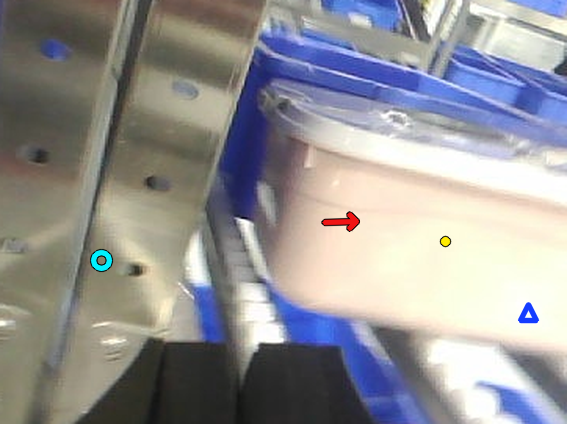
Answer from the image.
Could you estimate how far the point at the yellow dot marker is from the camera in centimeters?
55.9 centimeters

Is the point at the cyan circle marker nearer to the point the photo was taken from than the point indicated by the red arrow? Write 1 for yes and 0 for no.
1

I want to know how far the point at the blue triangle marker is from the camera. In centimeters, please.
59.5 centimeters

